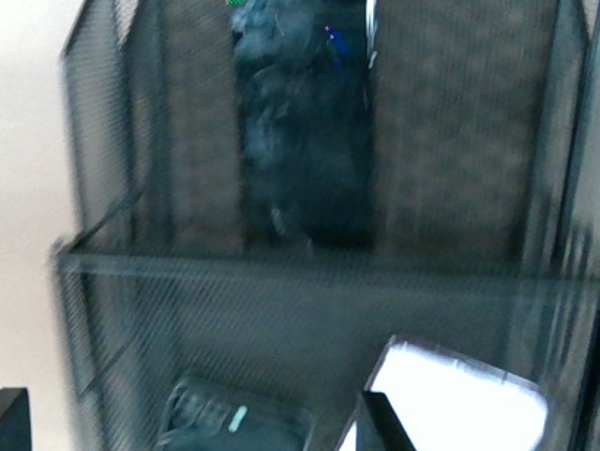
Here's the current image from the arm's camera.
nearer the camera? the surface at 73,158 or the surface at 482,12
The surface at 73,158
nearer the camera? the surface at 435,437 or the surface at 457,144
The surface at 435,437
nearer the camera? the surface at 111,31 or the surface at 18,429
The surface at 18,429
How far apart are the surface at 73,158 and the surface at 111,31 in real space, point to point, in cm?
Approx. 7.7 cm
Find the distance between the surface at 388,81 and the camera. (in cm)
Approx. 35.4 cm
